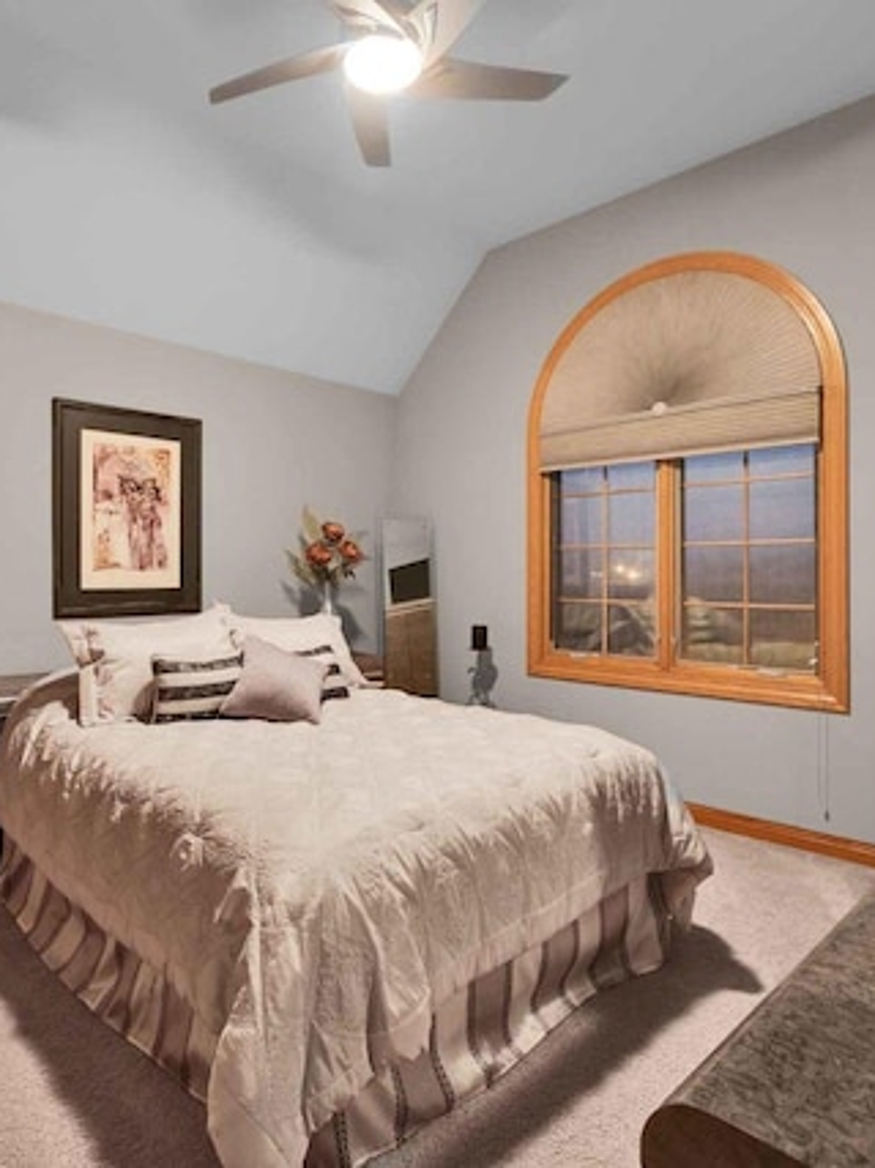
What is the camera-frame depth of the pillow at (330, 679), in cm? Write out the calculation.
Edge pixels: (313, 648), (337, 698)
Real size parallel to the image plane ≈ 24.5 cm
Apparent size = √((337 − 313)² + (698 − 648)²) = 55 px
Focal length ≈ 740 px
Distance = focal length × real size ÷ apparent size = 740 × 24.5 ÷ 55 = 329.6 cm
